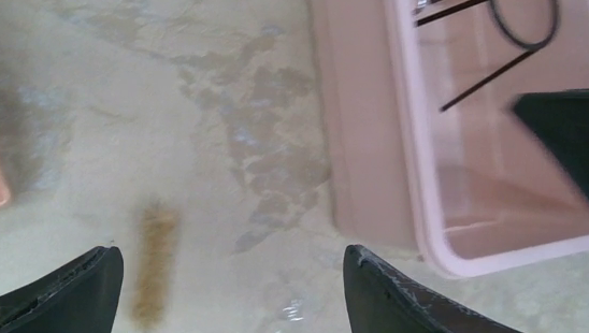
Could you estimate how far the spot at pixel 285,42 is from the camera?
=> 427 millimetres
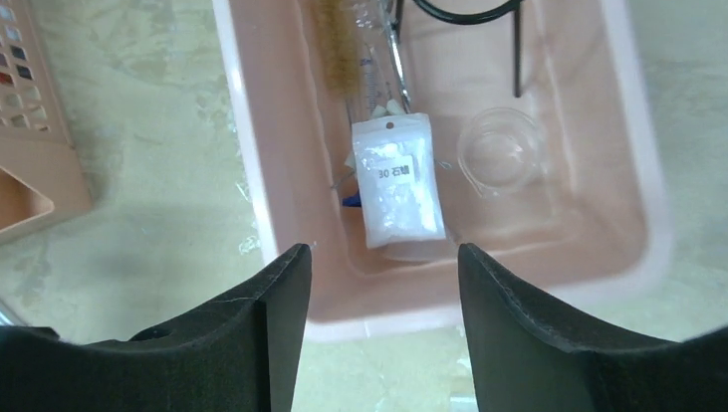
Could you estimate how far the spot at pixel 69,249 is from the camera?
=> 464 millimetres
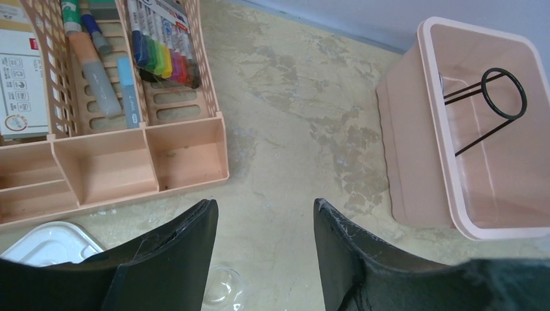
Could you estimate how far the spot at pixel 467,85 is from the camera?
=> 502 millimetres
